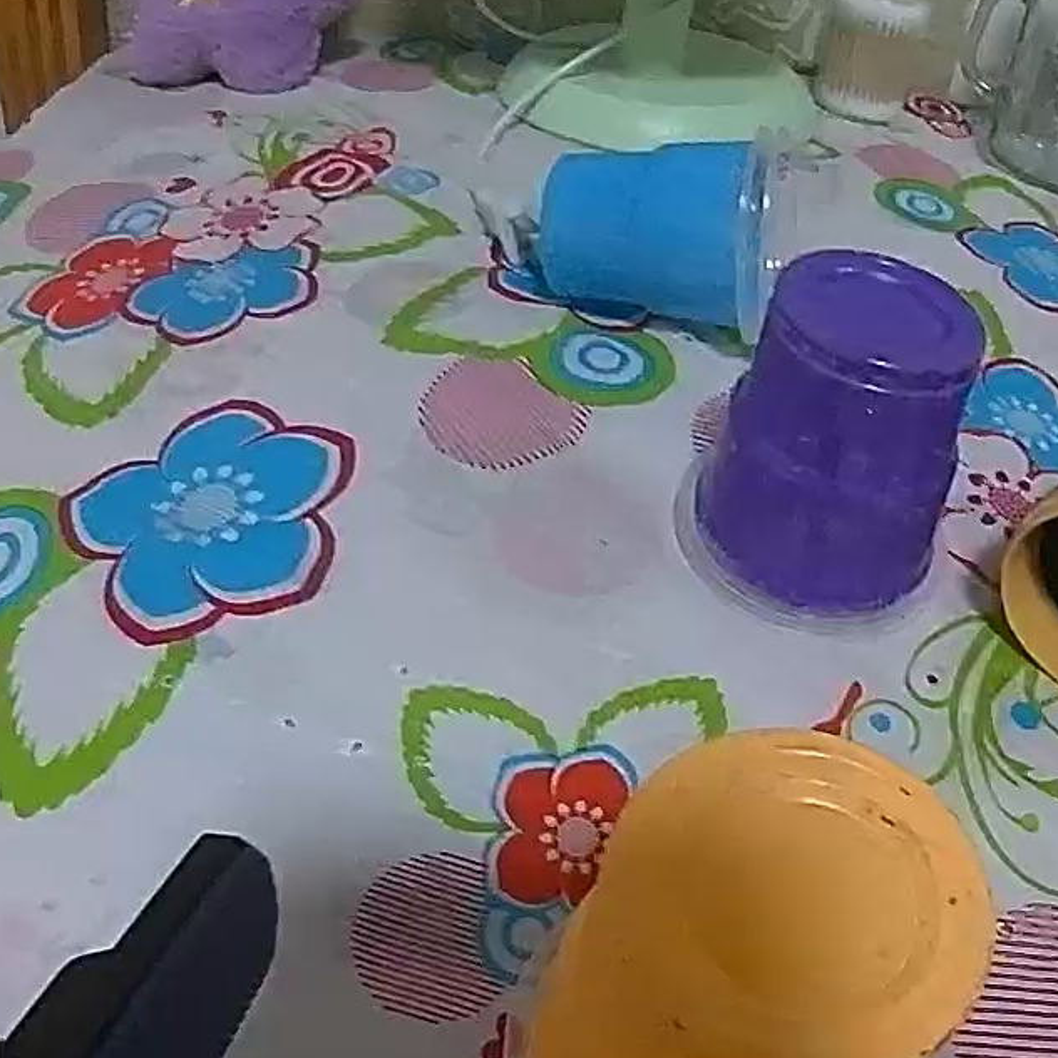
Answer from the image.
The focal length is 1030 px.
Q: Would the purple cup at pixel (826,479) be too wide to fit between fingers spread 9.4 centimeters apart?
A: no
Q: Image-space vertical direction needed to move the orange cup at pixel (779,939) onto the purple cup at pixel (826,479): up or down?
A: up
Q: right or left: to end up in the horizontal centre of the frame, which way does the orange cup at pixel (779,939) move?
A: left
Q: The blue cup at pixel (667,230) is the target. Which way does the purple cup at pixel (826,479) have to move in the image to reach it, right or left?
A: left
Q: If the orange cup at pixel (779,939) were slid to the blue cup at pixel (667,230), which way would it move in the image, down or up?
A: up
